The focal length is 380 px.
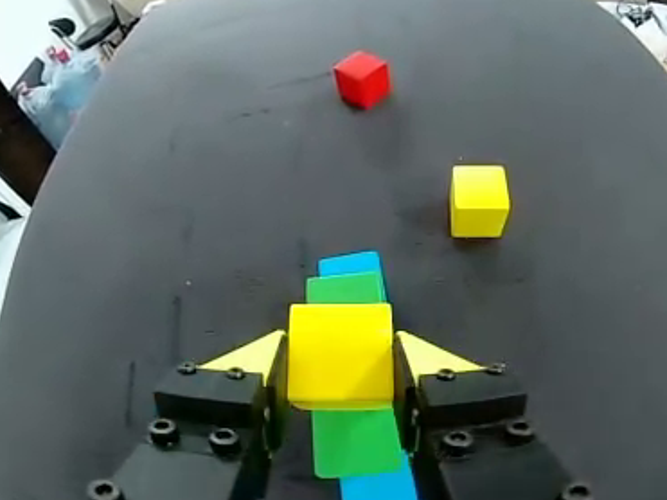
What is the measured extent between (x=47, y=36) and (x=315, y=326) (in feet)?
8.612

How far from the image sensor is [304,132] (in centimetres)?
28.2

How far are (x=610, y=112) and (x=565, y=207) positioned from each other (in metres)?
0.120

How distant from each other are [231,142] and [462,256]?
0.200 metres

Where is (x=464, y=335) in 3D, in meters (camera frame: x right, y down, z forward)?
(0.068, 0.047, 0.189)

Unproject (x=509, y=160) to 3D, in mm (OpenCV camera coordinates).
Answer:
(121, -58, 235)

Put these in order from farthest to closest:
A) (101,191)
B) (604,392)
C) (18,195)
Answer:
1. (18,195)
2. (101,191)
3. (604,392)

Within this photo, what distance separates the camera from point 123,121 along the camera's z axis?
346 mm

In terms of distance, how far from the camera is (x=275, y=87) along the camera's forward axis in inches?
12.55

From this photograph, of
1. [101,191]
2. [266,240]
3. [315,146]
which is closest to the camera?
[266,240]

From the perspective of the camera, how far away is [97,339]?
22.3 cm

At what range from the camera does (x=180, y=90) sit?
34.9 centimetres

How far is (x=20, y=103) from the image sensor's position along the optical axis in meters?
1.256

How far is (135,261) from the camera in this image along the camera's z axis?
0.822 ft

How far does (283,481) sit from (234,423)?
0.124m

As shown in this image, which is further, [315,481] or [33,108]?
[33,108]

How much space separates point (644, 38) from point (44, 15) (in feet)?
11.000

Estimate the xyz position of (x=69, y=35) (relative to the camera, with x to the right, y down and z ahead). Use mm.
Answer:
(-1456, -1089, 1428)

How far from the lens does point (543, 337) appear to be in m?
0.178

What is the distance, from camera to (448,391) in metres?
0.078

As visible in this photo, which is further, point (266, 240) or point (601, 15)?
point (601, 15)

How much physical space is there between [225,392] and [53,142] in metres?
2.066
